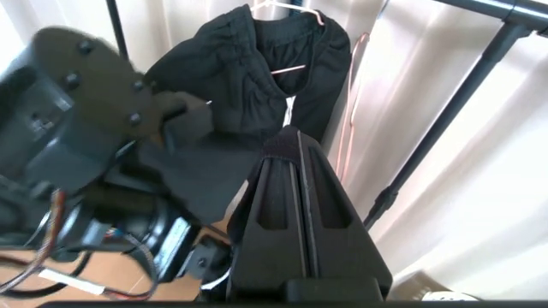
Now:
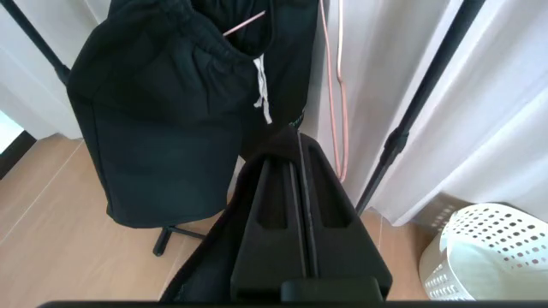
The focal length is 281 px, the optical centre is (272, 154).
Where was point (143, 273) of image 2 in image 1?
[115, 271]
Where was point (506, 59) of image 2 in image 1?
[492, 157]
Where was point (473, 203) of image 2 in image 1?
[449, 289]
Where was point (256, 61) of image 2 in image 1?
[288, 99]
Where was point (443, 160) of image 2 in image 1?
[426, 236]
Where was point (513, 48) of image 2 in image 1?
[498, 149]
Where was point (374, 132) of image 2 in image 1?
[370, 193]
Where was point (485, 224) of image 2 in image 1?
out of view
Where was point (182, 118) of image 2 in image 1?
[218, 126]
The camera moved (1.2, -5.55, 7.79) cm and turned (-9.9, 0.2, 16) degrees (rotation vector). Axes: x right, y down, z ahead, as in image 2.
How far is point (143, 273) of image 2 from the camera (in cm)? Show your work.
Same point in image 1: (115, 271)
Lens distortion: small
Without the rotation = (115, 271) rotated by (9.9, -0.2, -16) degrees = (153, 254)
Disparity in y = 254 - 273 = -19 px
Pixels from centre = 254 - 154 = 100 px
Depth = (focal length * move down - pixels from centre * move ahead) / disparity = (281 * (-5.55) - 100 * 7.79) / (-19) = (-1559.55 - 779) / (-19) = -2338.55 / (-19) = 123.1 cm
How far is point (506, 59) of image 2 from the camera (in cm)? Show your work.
Same point in image 1: (492, 157)
Lens distortion: small
Without the rotation = (492, 157) rotated by (9.9, -0.2, -16) degrees = (483, 46)
Disparity in x = 483 - 506 = -23 px
Pixels from centre = 483 - 272 = 211 px
Depth = (focal length * move right - pixels from centre * move ahead) / disparity = (281 * 1.2 - 211 * 7.79) / (-23) = (337.2 - 1643.69) / (-23) = -1306.49 / (-23) = 56.8 cm
